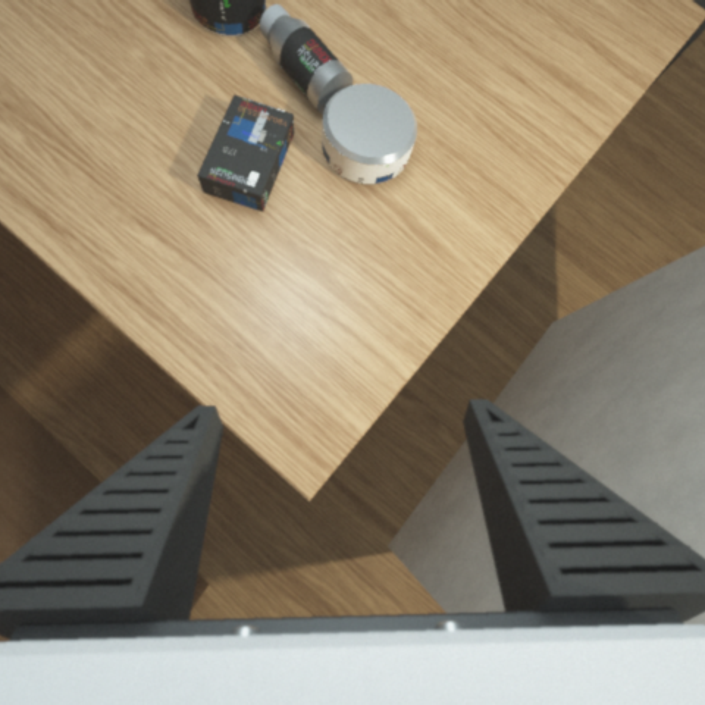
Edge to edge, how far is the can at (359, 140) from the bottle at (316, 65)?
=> about 6 millimeters
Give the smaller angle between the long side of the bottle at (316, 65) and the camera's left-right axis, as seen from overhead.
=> about 52°
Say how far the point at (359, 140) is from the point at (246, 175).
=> about 102 millimeters
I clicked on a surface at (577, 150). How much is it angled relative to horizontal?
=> about 0°
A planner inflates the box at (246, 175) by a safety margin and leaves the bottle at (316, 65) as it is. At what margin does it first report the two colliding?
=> about 26 millimeters
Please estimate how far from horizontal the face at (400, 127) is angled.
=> about 0°
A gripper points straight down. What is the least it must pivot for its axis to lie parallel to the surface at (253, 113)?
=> about 90°
